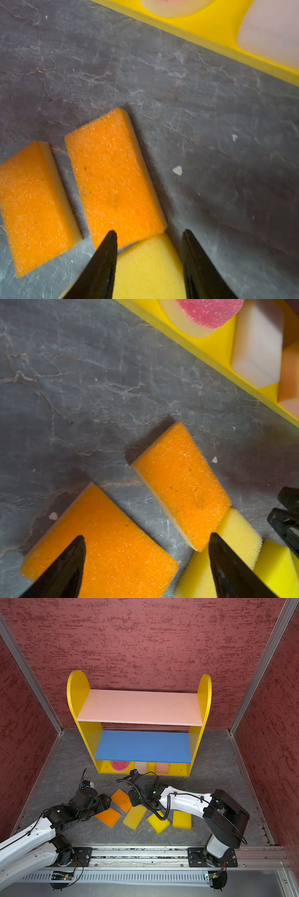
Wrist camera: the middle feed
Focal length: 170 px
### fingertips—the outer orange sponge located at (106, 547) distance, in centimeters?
5.9

